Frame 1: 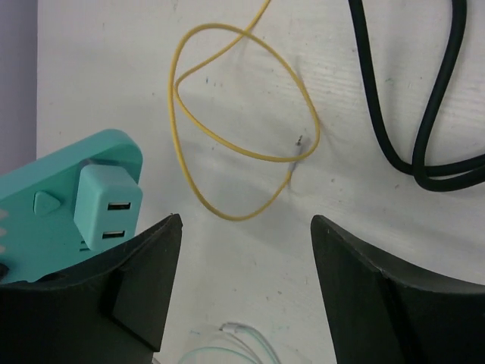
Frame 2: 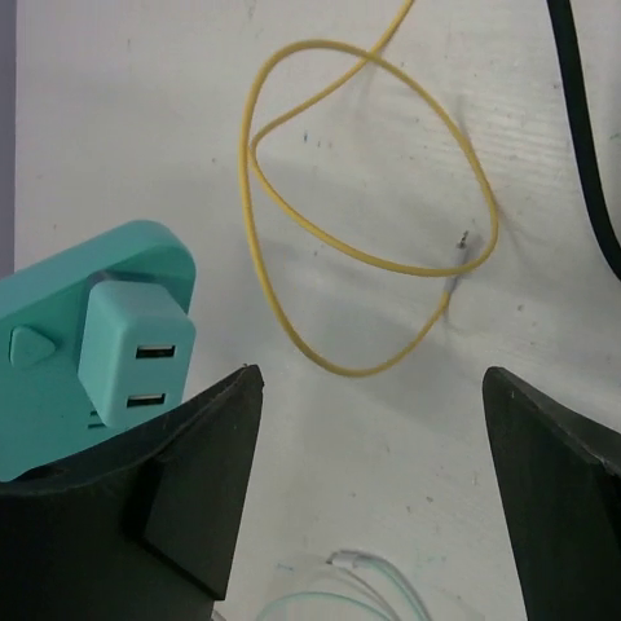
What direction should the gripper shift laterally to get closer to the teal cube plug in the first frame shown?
left
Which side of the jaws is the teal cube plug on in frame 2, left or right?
left
